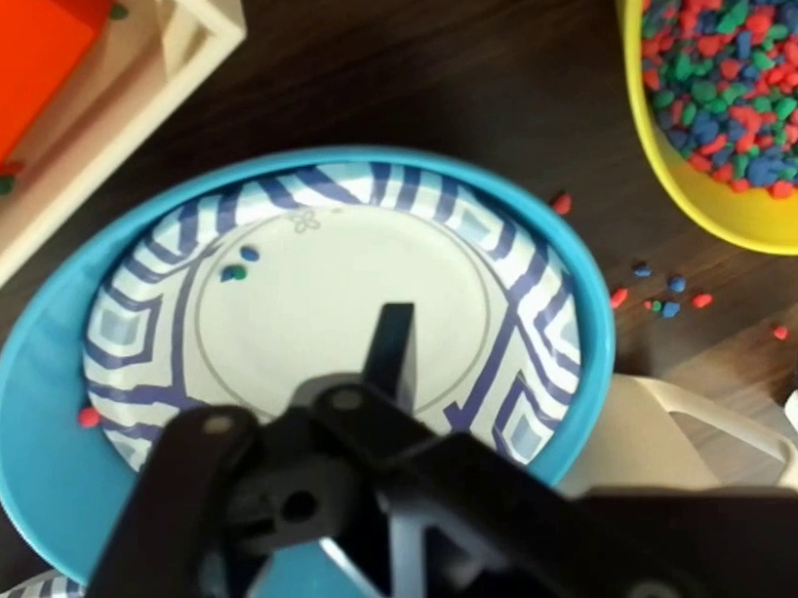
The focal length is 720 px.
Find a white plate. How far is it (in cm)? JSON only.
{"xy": [242, 297], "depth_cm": 24.0}
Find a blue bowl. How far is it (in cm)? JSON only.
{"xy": [63, 479], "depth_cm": 20.2}
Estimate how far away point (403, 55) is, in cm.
22.5
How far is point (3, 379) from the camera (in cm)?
17.3
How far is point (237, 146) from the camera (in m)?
0.224
